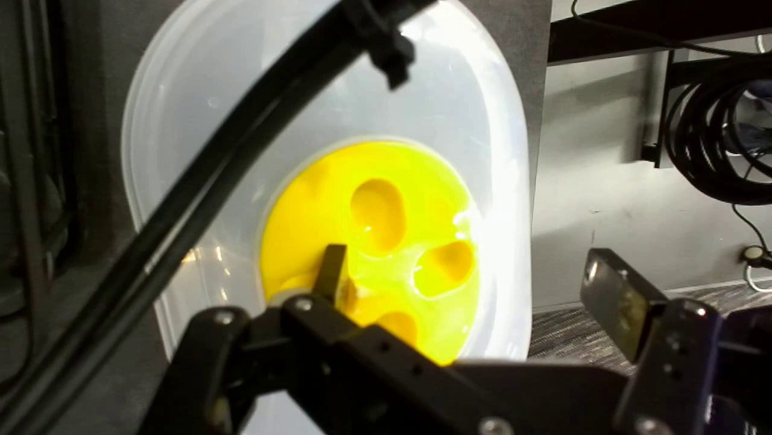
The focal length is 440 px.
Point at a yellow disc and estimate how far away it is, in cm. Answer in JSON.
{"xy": [379, 200], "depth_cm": 17.9}
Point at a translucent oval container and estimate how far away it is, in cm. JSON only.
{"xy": [454, 112], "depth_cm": 27.3}
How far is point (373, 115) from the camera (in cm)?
25.5
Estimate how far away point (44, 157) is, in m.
0.182
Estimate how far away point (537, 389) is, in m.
0.089
